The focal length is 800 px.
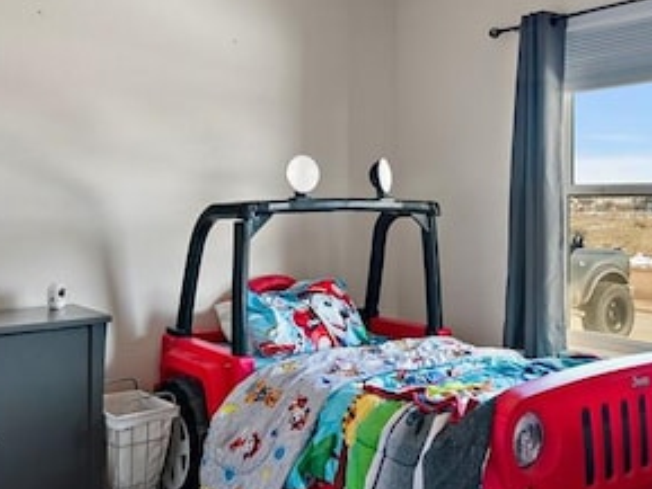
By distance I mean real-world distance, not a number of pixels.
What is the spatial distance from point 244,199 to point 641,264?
6.20ft

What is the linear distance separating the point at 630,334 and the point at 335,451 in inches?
68.2

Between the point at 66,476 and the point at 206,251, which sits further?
the point at 206,251

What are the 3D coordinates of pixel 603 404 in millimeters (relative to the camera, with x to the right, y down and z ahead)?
(748, 429, 2139)

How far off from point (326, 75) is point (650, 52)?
1.70 meters

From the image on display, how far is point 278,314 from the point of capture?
11.0 feet

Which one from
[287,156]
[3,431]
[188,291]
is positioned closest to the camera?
[3,431]

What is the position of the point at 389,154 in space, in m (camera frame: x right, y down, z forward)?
(0.36, -0.51, 4.48)

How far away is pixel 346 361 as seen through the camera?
9.24ft

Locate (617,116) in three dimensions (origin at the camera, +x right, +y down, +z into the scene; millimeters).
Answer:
(1292, -572, 3466)

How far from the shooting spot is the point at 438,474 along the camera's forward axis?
6.54 feet

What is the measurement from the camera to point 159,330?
374 centimetres

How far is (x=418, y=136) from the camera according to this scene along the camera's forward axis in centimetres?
433

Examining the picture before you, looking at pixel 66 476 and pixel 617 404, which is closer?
pixel 617 404

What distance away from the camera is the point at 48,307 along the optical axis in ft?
11.0

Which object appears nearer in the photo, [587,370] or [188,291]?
[587,370]

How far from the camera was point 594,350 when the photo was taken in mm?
3574

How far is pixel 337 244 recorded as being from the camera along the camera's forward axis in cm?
432

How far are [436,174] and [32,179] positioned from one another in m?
2.00

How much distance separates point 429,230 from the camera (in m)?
3.59

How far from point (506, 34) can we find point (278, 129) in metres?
1.23

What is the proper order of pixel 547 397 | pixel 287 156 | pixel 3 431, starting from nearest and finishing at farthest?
pixel 547 397
pixel 3 431
pixel 287 156

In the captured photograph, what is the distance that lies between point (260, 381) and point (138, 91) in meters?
1.56
